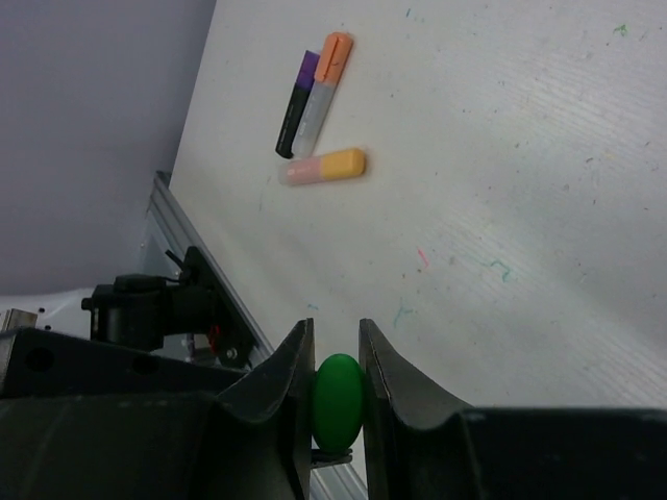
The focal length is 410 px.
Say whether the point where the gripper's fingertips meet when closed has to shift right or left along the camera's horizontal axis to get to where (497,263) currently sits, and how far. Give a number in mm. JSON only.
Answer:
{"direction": "right", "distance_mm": 104}

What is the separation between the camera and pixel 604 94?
0.735 feet

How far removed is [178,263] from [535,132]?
51.5cm

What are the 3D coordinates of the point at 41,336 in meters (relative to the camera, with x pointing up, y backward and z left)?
(-0.026, -0.133, 0.099)

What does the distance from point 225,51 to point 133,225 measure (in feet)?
1.196

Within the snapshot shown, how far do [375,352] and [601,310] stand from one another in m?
0.182

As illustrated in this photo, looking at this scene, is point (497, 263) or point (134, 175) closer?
point (497, 263)

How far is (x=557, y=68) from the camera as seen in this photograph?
24.2cm

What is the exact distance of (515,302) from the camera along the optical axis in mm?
260

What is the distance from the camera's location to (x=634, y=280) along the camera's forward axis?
214mm

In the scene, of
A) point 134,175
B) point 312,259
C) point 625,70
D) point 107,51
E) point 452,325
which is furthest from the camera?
point 134,175

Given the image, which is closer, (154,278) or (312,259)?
(312,259)

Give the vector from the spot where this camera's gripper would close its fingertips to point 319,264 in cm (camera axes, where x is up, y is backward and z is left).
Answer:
(1.1, -25.1, 2.0)

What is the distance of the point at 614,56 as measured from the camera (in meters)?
0.221

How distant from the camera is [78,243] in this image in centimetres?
69.3

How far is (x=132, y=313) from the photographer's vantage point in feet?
1.419

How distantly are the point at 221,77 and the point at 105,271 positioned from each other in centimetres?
43.8

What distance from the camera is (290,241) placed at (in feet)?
1.422

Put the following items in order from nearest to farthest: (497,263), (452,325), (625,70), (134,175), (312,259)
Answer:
(625,70) → (497,263) → (452,325) → (312,259) → (134,175)

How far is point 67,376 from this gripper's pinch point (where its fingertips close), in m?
0.093

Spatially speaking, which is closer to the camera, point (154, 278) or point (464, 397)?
point (464, 397)

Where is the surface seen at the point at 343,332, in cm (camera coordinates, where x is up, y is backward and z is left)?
(-7.0, -37.5, -0.1)

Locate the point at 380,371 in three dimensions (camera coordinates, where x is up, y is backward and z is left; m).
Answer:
(-0.026, -0.091, -0.009)

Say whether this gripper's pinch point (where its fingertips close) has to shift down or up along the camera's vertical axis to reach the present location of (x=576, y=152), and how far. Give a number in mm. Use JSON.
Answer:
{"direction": "up", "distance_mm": 78}

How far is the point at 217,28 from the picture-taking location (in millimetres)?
555

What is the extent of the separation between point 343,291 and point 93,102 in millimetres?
484

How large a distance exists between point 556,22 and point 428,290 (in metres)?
0.189
